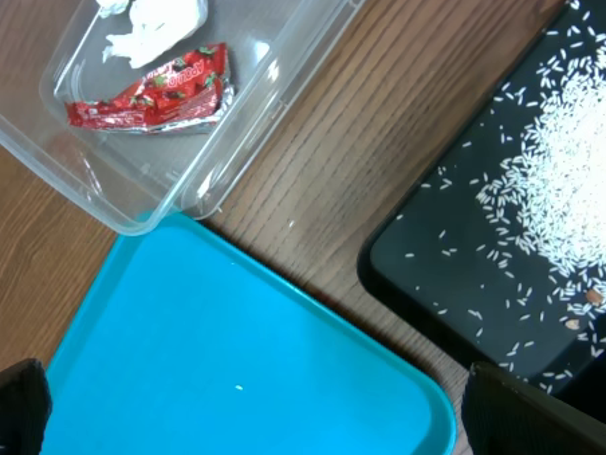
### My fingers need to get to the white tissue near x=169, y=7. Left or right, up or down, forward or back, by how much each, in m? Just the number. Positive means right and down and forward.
(-0.062, -0.084, +0.272)

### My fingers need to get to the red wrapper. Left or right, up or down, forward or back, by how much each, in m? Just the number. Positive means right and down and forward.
(-0.058, -0.020, +0.263)

